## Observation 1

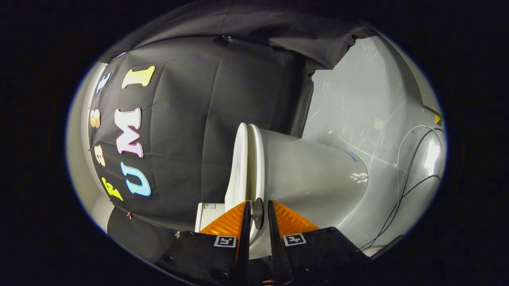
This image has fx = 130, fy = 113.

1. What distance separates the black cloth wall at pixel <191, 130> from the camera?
623 mm
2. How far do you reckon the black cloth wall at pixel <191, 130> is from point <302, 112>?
619 mm
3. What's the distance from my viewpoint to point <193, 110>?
590 mm
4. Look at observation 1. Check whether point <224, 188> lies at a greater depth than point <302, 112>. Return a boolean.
true
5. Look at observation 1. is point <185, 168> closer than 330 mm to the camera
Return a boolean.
false
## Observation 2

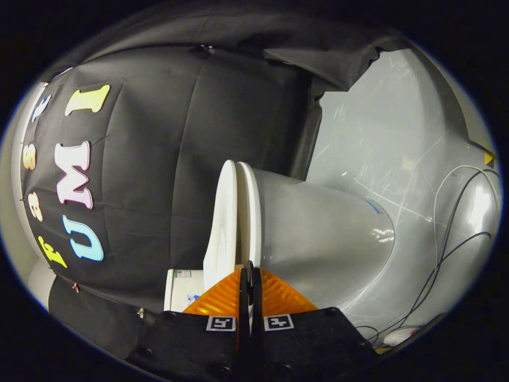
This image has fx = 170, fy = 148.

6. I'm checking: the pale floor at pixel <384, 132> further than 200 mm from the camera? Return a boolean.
true
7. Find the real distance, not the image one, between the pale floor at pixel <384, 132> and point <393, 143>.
50 mm
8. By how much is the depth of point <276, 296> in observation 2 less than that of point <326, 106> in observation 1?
422 mm
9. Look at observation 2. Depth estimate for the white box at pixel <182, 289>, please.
353 mm
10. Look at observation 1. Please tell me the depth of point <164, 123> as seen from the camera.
569 mm
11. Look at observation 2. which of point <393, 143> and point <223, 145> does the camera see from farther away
point <223, 145>
